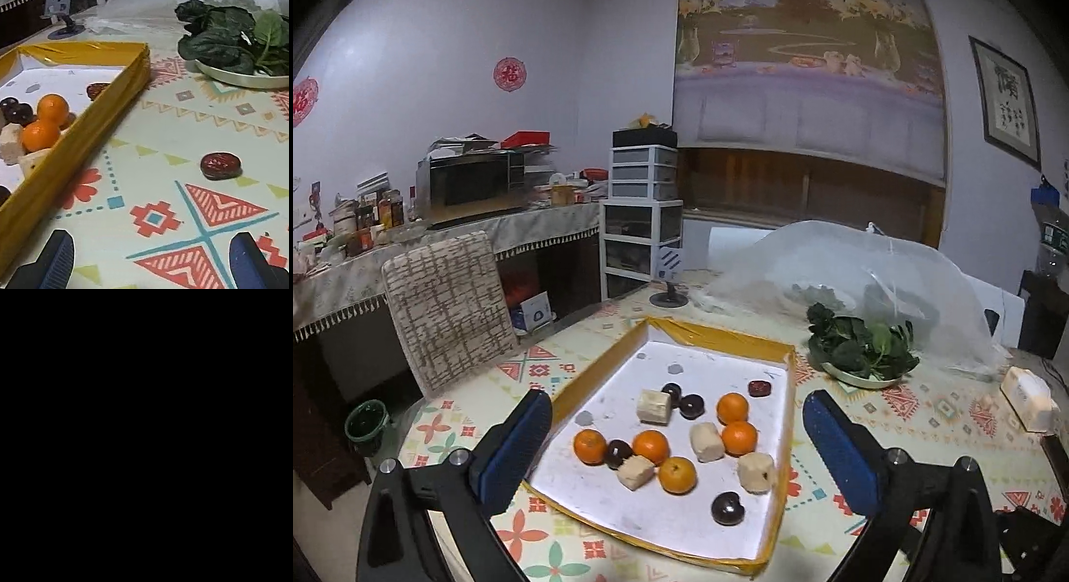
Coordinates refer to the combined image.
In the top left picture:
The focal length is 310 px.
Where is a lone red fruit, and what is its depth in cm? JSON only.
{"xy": [220, 165], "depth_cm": 23.3}
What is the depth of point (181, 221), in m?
0.215
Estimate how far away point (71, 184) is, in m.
0.255
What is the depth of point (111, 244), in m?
0.206
